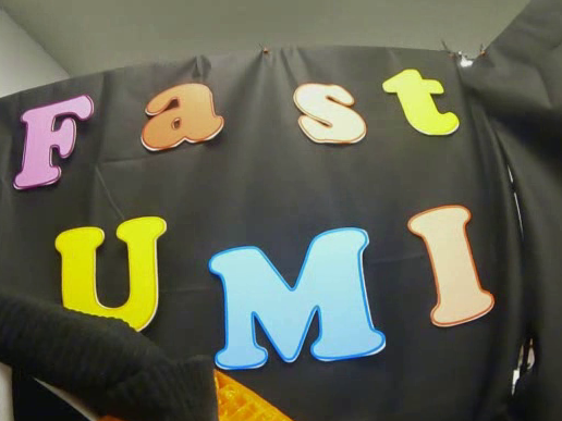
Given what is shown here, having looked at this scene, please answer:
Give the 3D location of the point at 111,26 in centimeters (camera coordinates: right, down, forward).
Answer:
(-111.3, -153.8, 196.0)

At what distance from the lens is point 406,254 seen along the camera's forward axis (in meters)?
0.699

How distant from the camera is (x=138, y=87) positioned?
99.6cm

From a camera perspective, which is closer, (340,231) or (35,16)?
(340,231)

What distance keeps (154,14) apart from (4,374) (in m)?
2.570

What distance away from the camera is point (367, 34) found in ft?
7.826

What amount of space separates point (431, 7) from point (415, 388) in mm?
2762

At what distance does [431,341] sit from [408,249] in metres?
0.220

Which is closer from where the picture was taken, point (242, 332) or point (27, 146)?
point (242, 332)

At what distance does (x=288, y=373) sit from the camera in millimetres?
600

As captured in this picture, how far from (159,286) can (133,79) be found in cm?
79.4

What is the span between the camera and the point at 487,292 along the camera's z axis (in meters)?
0.638

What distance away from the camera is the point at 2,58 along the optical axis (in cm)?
156.2

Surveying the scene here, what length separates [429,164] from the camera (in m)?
0.801

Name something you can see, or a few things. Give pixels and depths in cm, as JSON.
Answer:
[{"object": "black garment", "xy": [21, 330], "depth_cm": 10.6}]

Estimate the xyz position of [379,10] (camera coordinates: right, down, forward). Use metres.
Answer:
(0.843, -1.670, 2.143)

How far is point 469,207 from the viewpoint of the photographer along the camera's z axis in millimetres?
735

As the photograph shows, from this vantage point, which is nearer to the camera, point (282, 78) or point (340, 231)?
point (340, 231)
